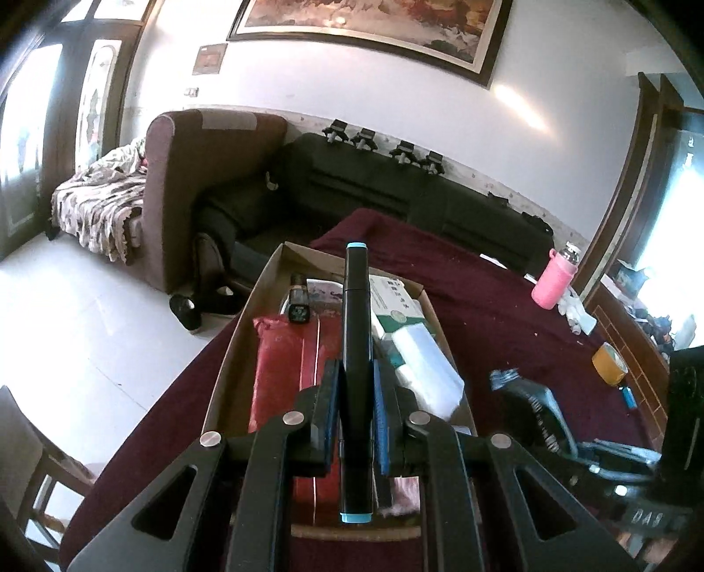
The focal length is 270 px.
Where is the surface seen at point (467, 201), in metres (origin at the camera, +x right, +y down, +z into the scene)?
(0.716, -0.588, 1.468)

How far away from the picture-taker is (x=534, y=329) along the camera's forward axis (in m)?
0.462

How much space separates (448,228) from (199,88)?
8.190ft

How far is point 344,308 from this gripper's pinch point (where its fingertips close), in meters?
0.030

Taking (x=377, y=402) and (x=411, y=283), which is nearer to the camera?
(x=377, y=402)

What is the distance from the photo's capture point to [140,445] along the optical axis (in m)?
0.129

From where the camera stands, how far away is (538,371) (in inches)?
13.79

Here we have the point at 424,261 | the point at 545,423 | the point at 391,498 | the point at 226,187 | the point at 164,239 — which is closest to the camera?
the point at 545,423

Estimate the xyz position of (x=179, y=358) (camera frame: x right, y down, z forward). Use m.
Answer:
(-0.739, 0.261, 0.973)

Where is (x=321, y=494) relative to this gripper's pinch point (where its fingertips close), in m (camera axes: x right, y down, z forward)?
(-0.018, 0.086, 0.002)

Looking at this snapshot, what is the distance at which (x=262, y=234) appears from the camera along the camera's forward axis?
4.118 ft

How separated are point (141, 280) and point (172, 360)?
635 mm

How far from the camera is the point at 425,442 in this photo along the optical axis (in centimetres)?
6.9

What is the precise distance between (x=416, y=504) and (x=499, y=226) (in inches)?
67.36

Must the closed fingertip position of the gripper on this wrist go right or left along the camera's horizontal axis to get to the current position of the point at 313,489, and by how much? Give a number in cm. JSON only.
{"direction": "left", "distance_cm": 2.3}

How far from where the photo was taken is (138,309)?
3.506ft

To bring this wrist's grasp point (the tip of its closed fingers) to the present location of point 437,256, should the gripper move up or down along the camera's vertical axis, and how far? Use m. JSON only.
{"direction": "up", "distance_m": 0.129}

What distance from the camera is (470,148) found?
147.8cm

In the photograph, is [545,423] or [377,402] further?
[545,423]

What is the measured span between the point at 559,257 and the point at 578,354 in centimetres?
24.9

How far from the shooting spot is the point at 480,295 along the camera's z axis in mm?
495

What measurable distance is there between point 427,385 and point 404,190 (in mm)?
1504

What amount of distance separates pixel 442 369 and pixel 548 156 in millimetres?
2013

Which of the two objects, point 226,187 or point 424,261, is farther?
point 226,187

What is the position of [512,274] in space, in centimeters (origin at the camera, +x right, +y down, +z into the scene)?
(47.4, -6.9, 69.0)

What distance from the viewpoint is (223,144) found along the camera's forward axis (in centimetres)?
109.2

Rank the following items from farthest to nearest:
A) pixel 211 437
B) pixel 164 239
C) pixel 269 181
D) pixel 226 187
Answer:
pixel 269 181 → pixel 226 187 → pixel 164 239 → pixel 211 437
